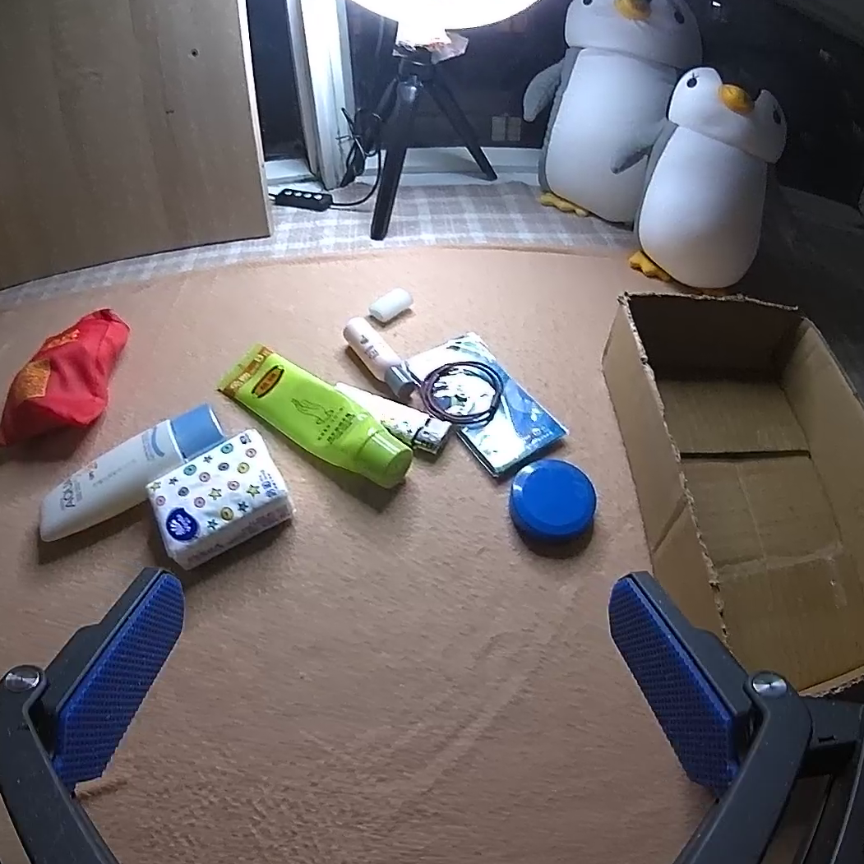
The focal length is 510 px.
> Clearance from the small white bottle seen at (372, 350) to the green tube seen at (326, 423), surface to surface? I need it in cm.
3.2
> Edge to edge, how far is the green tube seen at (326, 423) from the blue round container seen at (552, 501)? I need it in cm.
5.9
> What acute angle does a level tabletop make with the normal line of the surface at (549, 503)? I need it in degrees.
89
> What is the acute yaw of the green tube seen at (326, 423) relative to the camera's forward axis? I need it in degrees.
54
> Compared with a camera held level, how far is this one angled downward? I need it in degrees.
53
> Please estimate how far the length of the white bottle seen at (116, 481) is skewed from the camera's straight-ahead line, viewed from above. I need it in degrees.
56
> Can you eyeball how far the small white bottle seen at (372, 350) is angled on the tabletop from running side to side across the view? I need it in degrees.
54
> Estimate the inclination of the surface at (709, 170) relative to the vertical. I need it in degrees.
13
